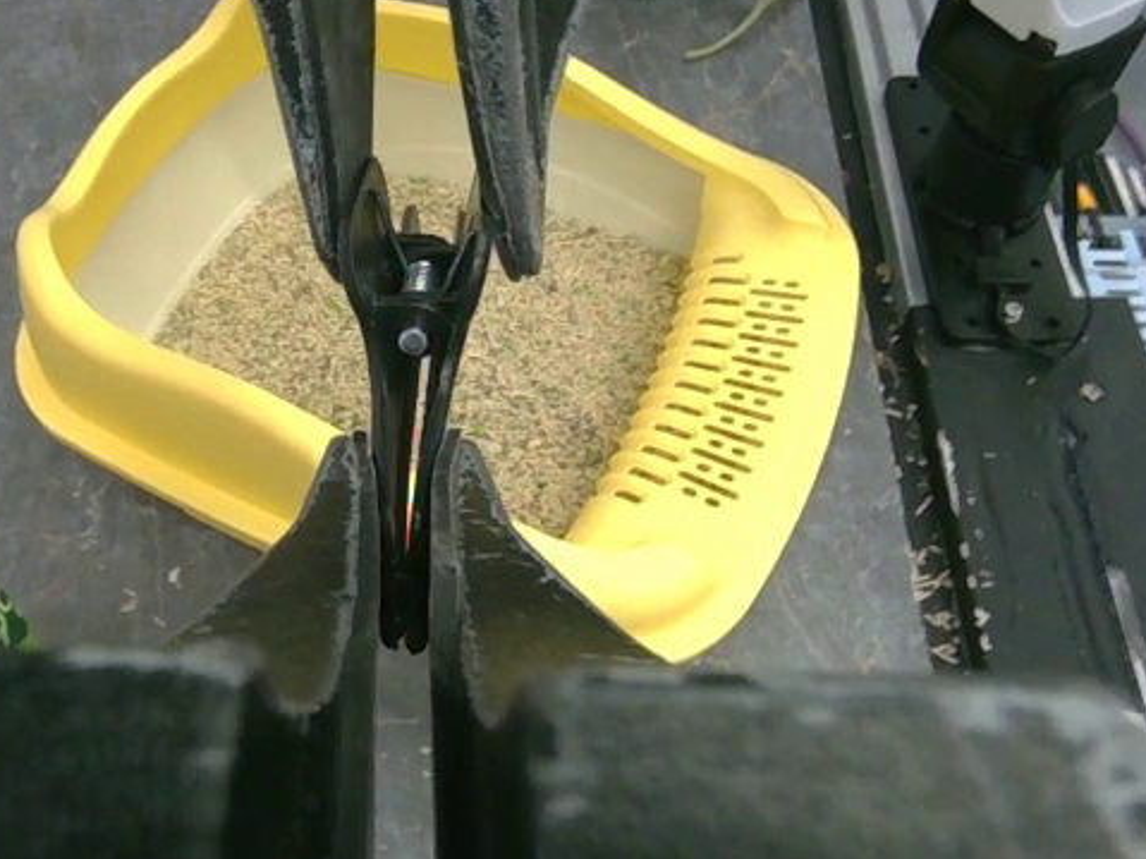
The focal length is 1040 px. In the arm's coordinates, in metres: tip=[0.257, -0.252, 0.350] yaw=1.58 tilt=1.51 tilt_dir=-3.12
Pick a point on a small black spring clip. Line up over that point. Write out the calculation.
Small black spring clip: at (410, 331)
Spot straight below the gripper: (410, 462)
Error right in the picture: about 0.002 m
Error up in the picture: about 0.013 m
Picture right, in the arm's axes = (cos(yaw), sin(yaw)) = (cos(1.58), sin(1.58)) = (-0.009, 1.000)
Picture up, in the arm's axes = (-sin(yaw), cos(yaw)) = (-1.000, -0.009)
Move = error right * picture right + error up * picture up = 0.002 * (-0.009, 1.000) + 0.013 * (-1.000, -0.009) = (-0.013, 0.002) m
New position = tip + move = (0.257, -0.252) + (-0.013, 0.002) = (0.244, -0.250) m
Length of the move = sqrt((-0.013)^2 + 0.002^2) = 0.013 m
Lined up already (within 0.02 m)? 0.013 < 0.02, so yes
